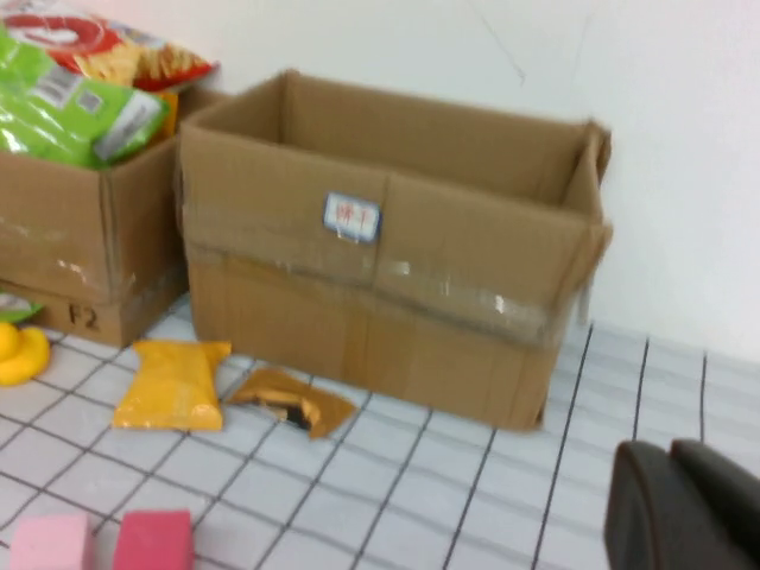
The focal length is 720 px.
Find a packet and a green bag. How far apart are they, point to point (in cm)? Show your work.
Packet: pixel (172, 392), depth ≈ 48.1 cm
Green bag: pixel (67, 118), depth ≈ 49.5 cm
Offset in the image plane ≈ 20.0 cm
Depth offset = 49.5 − 48.1 = 1.4 cm
Distance = √(offset in the image plane² + depth offset²) = √(20.0² + 1.4²) = 20.0 cm
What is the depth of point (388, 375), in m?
0.529
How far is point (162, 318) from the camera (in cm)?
58.7
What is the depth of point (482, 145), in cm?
56.5
